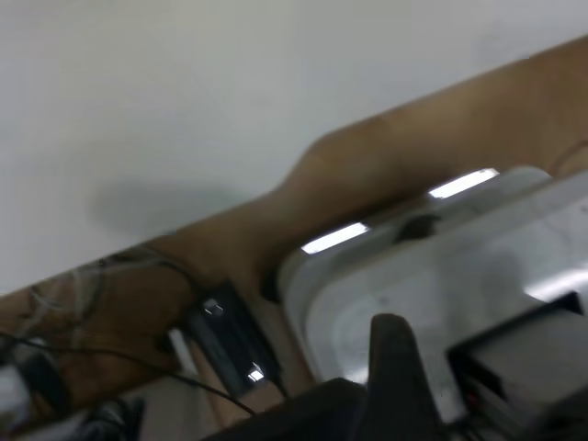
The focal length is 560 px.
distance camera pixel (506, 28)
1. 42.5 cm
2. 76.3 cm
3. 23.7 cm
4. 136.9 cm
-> 1
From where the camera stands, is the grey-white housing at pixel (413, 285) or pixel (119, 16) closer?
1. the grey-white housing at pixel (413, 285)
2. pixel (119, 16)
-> 2
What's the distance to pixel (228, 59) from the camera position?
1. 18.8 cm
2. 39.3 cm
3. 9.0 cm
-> 2
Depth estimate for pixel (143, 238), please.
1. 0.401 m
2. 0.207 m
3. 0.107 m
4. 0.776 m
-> 1
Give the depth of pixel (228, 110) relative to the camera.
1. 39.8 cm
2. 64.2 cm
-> 1
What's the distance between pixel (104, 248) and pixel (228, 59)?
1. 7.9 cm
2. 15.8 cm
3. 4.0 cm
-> 2
